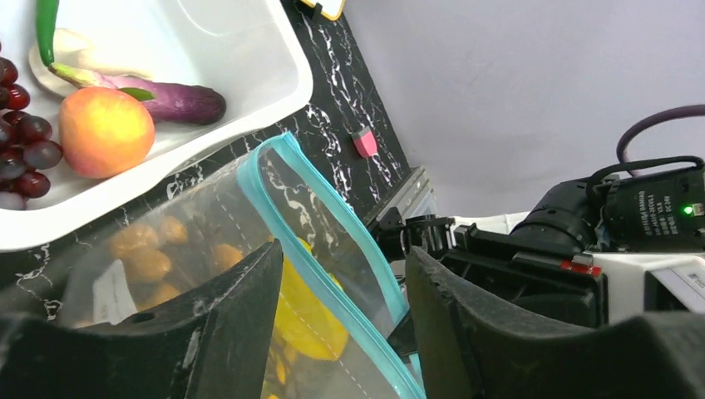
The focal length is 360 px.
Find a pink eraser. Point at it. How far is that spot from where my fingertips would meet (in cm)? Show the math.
Where the fingertips would meet: at (341, 248), depth: about 14.9 cm
Pink eraser: at (363, 137), depth: about 67.5 cm
Ahead = object depth - fingertip depth = 67.5 - 14.9 = 52.6 cm
Right of the fingertips: about 3.5 cm
Down from the fingertips: about -14.1 cm
Distance = sqrt(ahead^2 + right^2 + down^2) = sqrt(52.6^2 + 3.5^2 + (-14.1)^2) = 54.6 cm
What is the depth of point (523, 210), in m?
0.81
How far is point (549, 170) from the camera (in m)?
0.75
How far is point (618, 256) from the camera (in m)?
0.21
